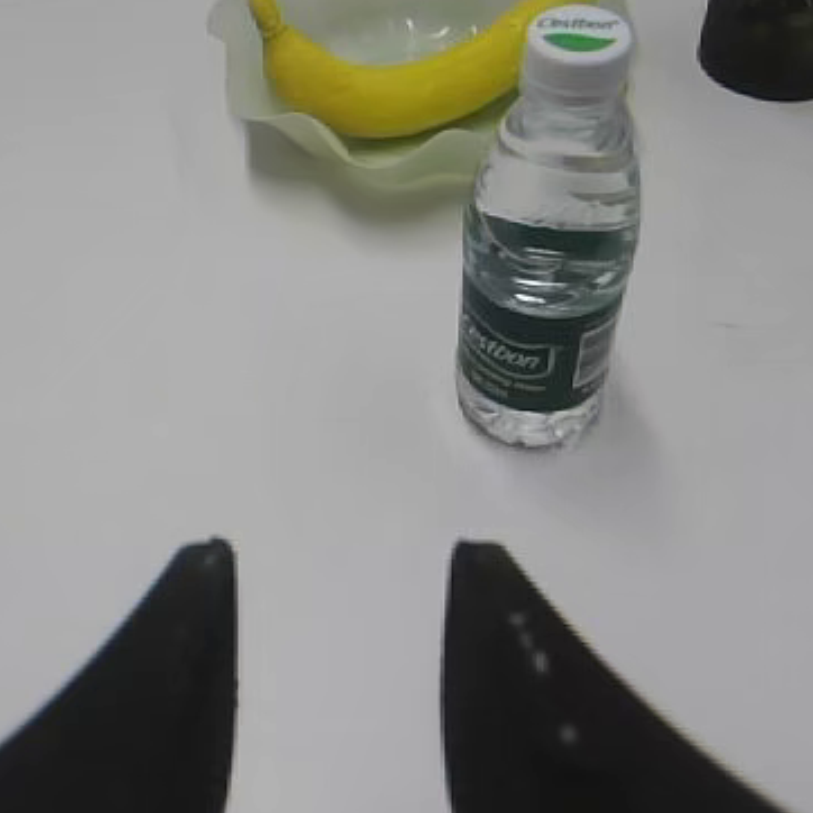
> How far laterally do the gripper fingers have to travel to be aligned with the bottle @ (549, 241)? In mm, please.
right: 72 mm
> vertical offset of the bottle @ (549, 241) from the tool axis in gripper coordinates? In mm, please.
down: 27 mm
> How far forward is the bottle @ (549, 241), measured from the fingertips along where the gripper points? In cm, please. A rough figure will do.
about 24 cm
